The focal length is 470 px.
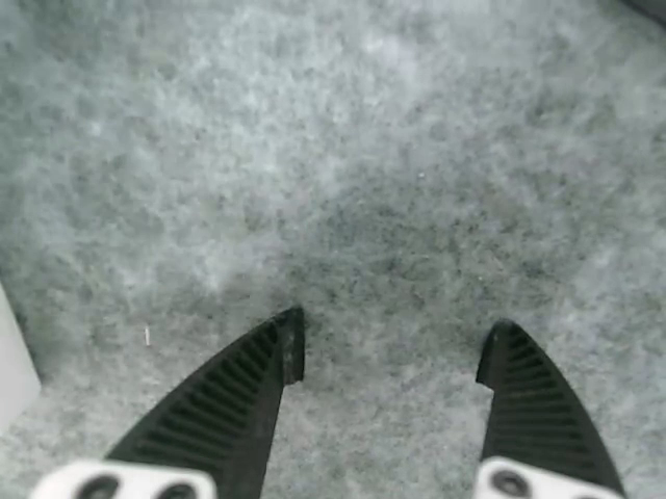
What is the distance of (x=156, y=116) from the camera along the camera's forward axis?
3.97 inches

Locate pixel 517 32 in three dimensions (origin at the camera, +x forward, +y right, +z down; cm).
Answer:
(9.6, 3.5, -4.4)

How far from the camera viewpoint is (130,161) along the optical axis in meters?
0.10

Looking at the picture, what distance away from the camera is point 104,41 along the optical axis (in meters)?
0.10

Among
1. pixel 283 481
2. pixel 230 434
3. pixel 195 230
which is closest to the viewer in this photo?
pixel 230 434

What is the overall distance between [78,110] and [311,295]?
0.215 feet

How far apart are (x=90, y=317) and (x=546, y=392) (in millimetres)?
109

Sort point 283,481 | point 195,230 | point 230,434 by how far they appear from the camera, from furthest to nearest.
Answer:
point 283,481
point 195,230
point 230,434

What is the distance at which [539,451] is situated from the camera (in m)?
0.09

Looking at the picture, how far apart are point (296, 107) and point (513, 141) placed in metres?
0.05

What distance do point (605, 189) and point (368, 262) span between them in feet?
0.19

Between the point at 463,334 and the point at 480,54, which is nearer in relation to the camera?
the point at 480,54

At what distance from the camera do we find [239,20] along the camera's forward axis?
0.09 meters

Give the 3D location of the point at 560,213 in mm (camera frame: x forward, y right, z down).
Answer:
(110, 51, -9)

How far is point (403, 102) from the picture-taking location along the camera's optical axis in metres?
0.10

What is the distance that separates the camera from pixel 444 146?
10.4 cm

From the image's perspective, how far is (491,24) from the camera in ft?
0.31

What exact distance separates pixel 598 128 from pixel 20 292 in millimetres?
141

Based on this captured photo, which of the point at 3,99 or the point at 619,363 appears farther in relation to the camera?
the point at 619,363

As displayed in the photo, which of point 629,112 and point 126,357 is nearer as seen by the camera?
point 629,112

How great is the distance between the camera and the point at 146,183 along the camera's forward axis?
106 millimetres

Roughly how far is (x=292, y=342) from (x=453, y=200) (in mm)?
49

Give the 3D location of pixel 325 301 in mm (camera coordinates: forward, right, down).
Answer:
(118, -5, 13)
